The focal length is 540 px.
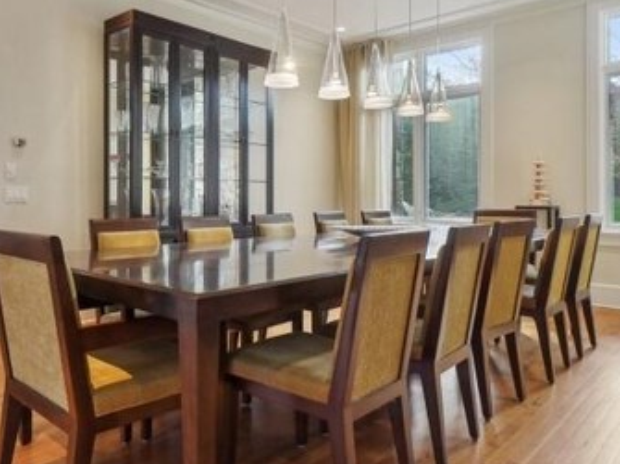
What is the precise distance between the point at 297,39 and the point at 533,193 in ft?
9.79

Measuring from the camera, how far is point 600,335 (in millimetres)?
4181

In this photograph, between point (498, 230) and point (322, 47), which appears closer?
point (498, 230)

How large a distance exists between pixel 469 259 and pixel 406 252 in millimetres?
560

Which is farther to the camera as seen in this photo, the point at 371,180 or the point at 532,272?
the point at 371,180

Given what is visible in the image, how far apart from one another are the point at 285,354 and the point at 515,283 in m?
1.48

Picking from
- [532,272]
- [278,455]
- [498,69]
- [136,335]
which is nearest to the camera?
[136,335]

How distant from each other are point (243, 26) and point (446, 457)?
4.49 metres

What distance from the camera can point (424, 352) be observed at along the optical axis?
83.1 inches

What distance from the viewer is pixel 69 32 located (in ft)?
12.5

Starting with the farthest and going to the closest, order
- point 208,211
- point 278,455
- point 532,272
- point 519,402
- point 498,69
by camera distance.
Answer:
point 498,69
point 208,211
point 532,272
point 519,402
point 278,455

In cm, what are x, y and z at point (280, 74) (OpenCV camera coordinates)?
(-16, -79, 265)

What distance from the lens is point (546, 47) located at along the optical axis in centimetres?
530

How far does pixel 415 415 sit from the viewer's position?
2.64m

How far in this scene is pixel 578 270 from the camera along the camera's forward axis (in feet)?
11.6

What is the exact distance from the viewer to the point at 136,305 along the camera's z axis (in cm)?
163

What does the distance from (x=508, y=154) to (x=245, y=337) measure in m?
3.85

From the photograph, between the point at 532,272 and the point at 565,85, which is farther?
the point at 565,85

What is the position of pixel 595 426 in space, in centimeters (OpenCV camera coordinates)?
(123, 84, 257)

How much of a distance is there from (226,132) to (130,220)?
2176mm

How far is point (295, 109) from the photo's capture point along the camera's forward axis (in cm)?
609

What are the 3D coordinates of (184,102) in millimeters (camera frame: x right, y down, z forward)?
(-1058, -1081, 4298)

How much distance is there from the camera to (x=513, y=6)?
5.33 metres
